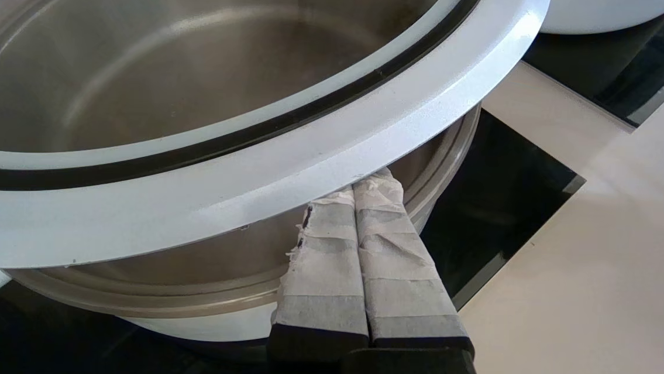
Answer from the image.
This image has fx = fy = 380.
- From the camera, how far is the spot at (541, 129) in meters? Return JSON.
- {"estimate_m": 0.370}
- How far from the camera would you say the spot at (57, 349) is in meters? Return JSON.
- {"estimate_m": 0.253}
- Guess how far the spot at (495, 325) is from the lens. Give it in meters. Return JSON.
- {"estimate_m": 0.279}
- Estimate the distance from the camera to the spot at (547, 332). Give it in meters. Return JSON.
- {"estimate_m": 0.279}
